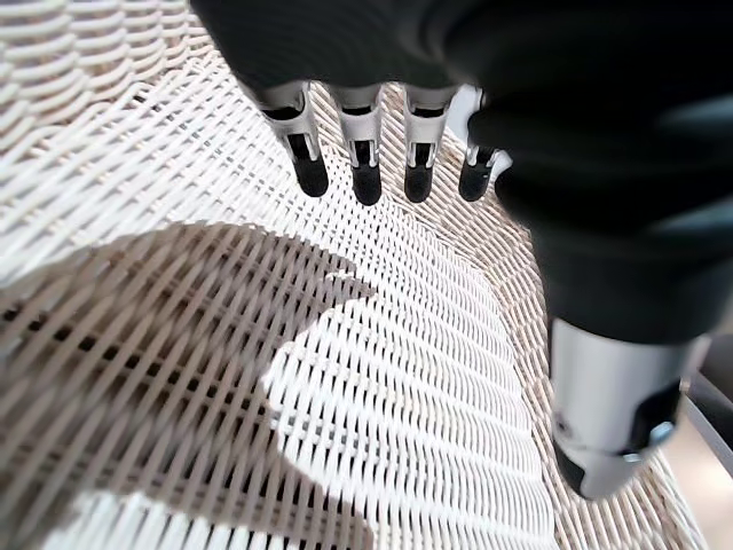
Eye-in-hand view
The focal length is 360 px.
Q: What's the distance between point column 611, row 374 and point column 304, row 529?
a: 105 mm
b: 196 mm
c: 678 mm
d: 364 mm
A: a
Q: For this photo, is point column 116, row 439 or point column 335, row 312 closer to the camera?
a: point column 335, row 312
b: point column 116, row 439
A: b
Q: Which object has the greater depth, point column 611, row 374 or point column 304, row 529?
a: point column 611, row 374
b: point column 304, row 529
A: b
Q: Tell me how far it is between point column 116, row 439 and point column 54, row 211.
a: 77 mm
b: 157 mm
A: a
